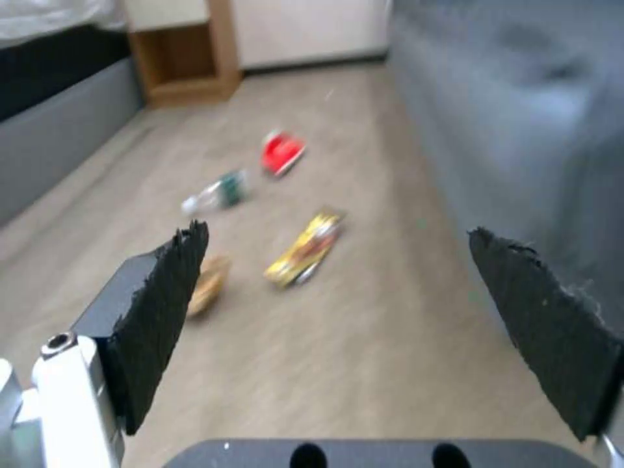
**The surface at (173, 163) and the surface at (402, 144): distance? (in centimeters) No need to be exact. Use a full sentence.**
The real-world distance between the surface at (173, 163) and the surface at (402, 144) is approximately 79cm.

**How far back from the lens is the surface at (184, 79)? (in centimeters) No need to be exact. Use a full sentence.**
From the lens, the surface at (184, 79) is about 172cm away.

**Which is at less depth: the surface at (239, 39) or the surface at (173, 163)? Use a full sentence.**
Between the surface at (173, 163) and the surface at (239, 39), the nearer to the camera turns out to be the surface at (173, 163).

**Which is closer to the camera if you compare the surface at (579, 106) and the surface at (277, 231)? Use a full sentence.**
Of the surface at (579, 106) and the surface at (277, 231), nearest the camera position is the surface at (579, 106).

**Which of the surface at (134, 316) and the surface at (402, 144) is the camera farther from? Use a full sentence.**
Looking at the surface at (134, 316) and the surface at (402, 144), the one further back is the surface at (402, 144).

